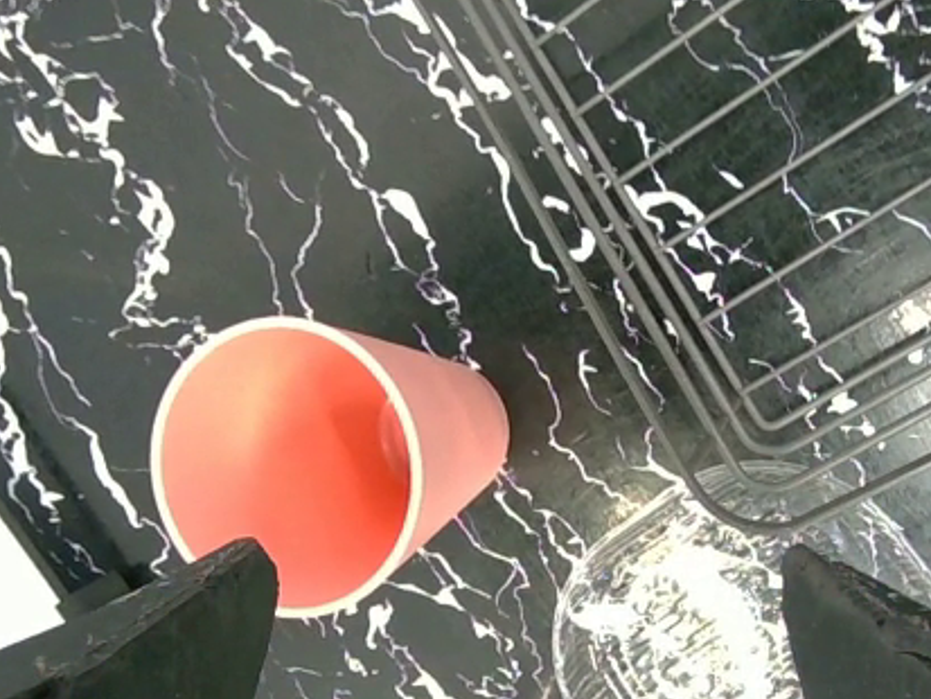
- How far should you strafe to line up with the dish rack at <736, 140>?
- Right: 7.4 centimetres
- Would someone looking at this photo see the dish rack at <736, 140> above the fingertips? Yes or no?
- Yes
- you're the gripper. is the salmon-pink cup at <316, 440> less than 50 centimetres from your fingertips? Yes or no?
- Yes
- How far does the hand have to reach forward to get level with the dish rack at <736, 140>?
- 22.0 centimetres
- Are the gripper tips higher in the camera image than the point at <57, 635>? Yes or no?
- Yes
